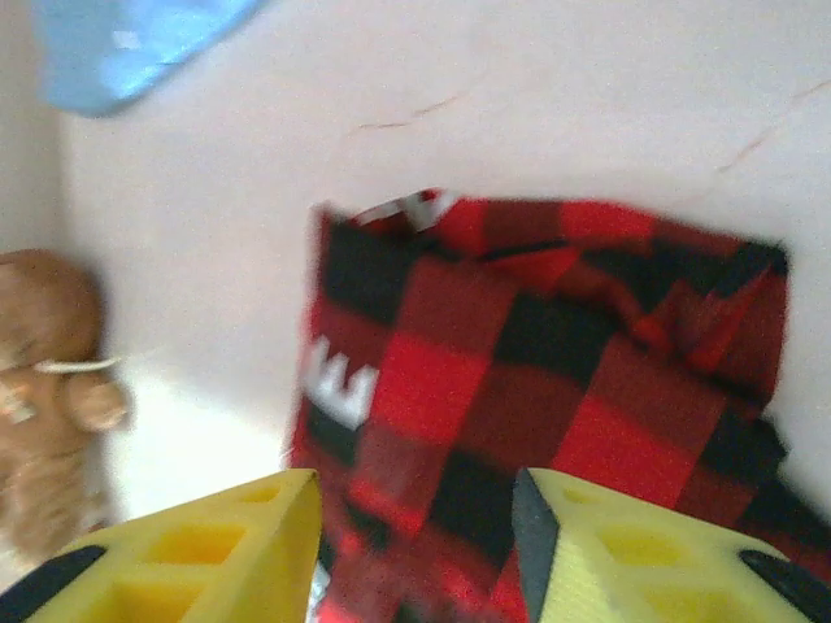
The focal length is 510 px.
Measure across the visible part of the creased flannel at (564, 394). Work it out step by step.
Actual span ≈ 20.1 cm
Edge pixels: (293, 429), (778, 367)
Span in pixels = √((778 - 293)² + (429 - 367)²) = 489 px
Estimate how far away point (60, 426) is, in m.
0.483
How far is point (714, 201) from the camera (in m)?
0.177
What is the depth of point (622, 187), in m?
0.195
